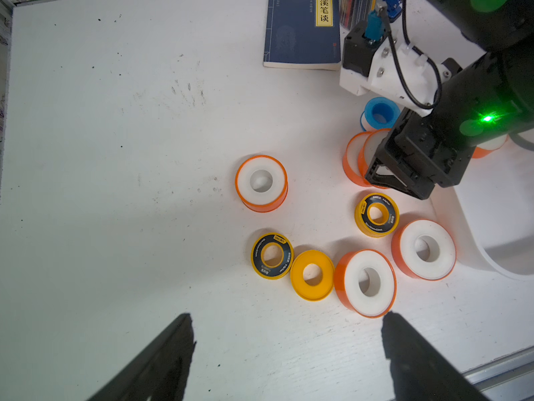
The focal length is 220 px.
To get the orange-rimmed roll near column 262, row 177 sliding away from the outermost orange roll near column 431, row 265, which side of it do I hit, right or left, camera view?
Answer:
right
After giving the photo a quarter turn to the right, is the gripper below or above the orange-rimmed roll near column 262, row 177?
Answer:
below
